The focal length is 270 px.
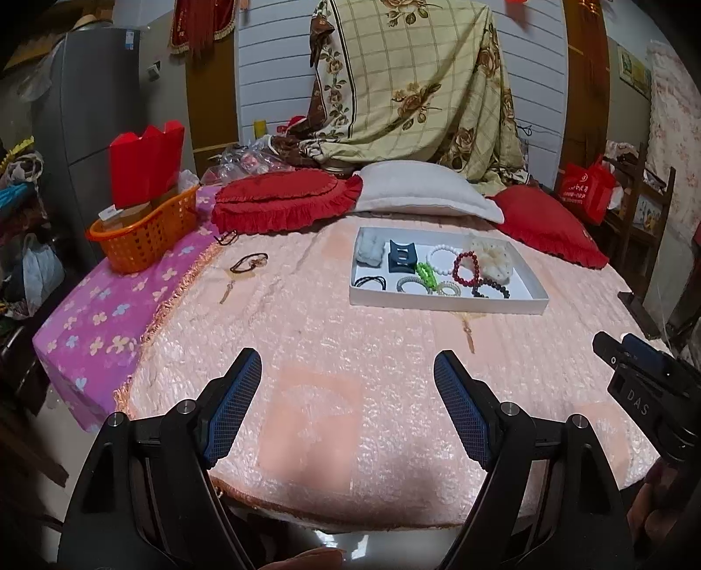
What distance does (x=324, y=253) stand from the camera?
1.660 ft

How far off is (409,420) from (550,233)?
607mm

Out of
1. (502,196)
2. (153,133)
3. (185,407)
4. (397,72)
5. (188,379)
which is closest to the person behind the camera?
(185,407)

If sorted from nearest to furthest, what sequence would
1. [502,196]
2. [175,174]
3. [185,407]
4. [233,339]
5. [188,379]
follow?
1. [185,407]
2. [188,379]
3. [233,339]
4. [175,174]
5. [502,196]

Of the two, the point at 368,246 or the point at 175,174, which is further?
the point at 175,174

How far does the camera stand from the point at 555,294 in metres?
0.409

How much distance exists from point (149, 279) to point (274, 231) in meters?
0.301

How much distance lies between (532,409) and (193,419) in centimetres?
33.7

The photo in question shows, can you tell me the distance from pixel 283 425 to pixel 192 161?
163.5cm

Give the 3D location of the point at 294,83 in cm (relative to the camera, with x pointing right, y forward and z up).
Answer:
(-26.1, 104.0, 100.9)

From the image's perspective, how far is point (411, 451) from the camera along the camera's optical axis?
0.222 meters

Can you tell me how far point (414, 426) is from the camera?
24.5cm

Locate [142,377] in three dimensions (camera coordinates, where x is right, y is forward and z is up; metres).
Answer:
(-0.263, 0.259, -0.116)

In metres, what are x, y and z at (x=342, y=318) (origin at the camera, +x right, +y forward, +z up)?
(-0.006, 0.375, -0.045)

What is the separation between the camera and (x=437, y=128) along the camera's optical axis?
885 mm

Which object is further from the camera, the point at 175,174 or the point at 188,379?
the point at 175,174

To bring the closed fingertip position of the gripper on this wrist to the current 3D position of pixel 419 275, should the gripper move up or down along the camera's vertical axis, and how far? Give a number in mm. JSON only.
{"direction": "up", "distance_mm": 55}

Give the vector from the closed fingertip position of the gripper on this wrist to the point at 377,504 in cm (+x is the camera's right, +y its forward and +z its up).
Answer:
(2.7, 5.1, -15.8)

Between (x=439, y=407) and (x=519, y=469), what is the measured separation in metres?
0.237

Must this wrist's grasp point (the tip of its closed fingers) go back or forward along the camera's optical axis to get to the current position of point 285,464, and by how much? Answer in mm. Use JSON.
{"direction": "forward", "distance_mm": 80}

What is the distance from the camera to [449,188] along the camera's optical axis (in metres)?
0.602

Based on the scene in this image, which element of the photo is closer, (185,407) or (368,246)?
(185,407)

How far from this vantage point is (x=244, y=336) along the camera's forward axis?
342 mm

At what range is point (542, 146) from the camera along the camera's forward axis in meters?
0.998

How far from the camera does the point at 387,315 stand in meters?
0.380

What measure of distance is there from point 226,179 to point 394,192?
68.0cm

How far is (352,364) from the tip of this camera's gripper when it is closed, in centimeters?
19.0
